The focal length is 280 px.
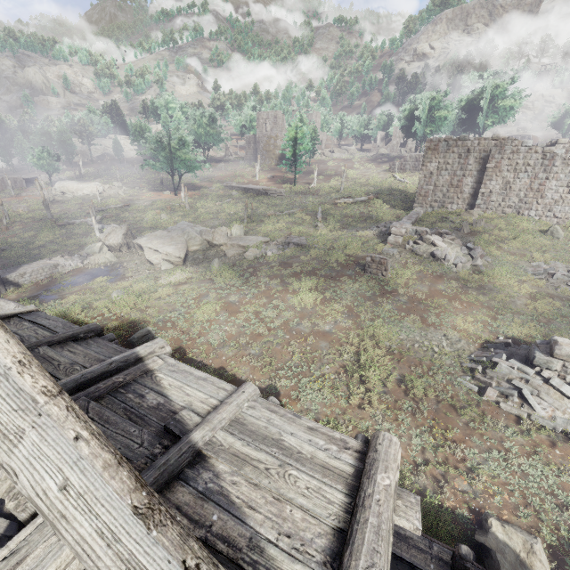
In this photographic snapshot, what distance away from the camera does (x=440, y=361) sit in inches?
437

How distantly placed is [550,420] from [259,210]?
31.0 metres

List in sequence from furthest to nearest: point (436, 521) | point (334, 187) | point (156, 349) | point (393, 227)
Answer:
point (334, 187)
point (393, 227)
point (436, 521)
point (156, 349)

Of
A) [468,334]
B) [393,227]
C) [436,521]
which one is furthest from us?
[393,227]

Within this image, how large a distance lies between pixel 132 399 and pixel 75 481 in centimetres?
299

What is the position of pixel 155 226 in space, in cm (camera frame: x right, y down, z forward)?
(-1449, -652, 3186)

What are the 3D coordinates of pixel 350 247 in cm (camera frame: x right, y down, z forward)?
(437, -253, 1905)

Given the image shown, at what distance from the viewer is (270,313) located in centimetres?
1362

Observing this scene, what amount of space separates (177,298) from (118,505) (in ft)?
44.9

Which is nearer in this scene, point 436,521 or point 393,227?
point 436,521

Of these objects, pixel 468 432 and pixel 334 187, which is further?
pixel 334 187

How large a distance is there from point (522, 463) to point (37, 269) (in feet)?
89.4

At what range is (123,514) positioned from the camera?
160 cm

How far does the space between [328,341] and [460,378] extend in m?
5.05

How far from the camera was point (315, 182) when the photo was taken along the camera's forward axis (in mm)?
46000

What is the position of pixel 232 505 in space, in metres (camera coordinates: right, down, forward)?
(-0.55, 2.27, 2.93)

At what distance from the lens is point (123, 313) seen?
13.0 metres

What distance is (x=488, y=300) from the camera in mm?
14602

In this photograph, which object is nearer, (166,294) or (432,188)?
(166,294)

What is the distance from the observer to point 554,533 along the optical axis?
21.2 ft

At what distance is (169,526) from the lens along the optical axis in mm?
1703

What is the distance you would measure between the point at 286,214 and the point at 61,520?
3068 cm

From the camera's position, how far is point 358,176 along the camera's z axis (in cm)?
4747
